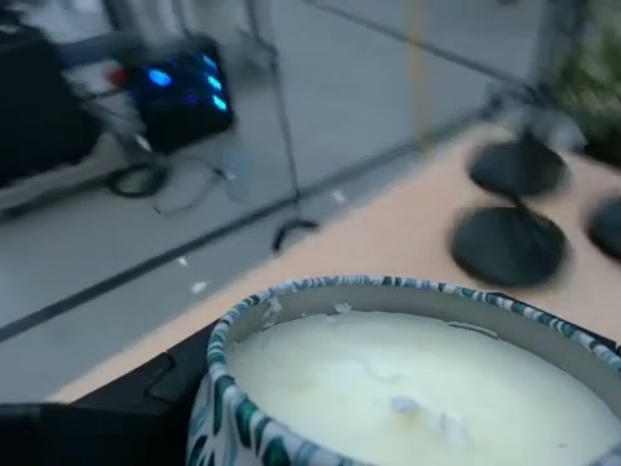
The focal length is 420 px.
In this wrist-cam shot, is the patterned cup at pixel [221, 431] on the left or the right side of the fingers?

I'm going with left.

